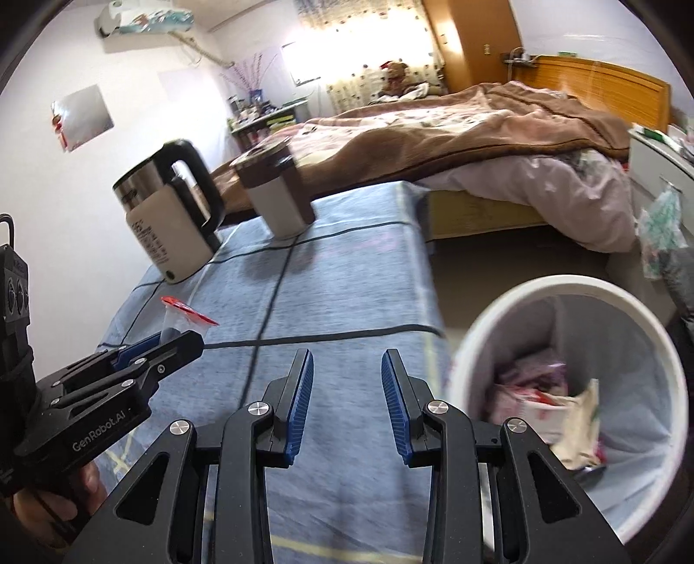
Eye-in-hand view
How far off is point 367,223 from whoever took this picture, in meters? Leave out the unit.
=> 0.341
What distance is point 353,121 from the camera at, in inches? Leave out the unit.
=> 51.3
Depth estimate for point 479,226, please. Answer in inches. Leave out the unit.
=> 26.7
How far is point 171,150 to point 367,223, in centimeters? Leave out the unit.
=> 32.3
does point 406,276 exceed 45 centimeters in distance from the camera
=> no
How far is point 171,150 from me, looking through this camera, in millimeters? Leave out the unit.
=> 304
